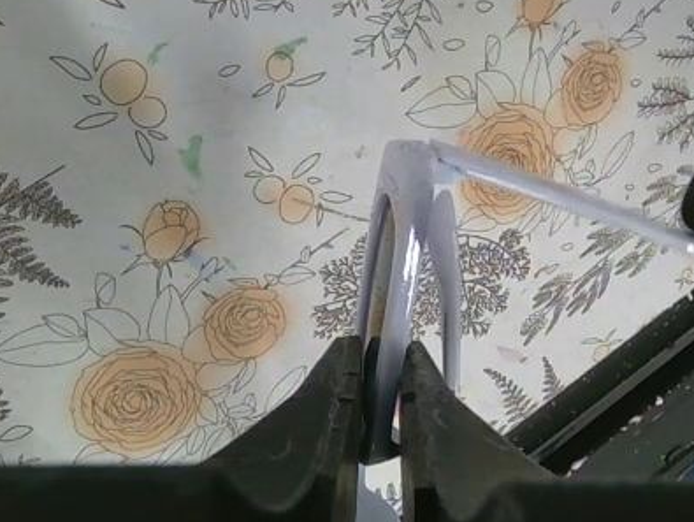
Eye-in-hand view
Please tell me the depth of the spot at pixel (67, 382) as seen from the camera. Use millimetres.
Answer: 211 millimetres
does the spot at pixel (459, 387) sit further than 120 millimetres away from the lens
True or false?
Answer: true
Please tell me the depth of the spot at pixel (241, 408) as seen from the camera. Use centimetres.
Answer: 23.6 centimetres
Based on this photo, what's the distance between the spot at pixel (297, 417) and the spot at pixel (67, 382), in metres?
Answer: 0.138 metres
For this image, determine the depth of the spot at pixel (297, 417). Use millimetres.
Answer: 97 millimetres
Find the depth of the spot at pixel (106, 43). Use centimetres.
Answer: 18.2 centimetres
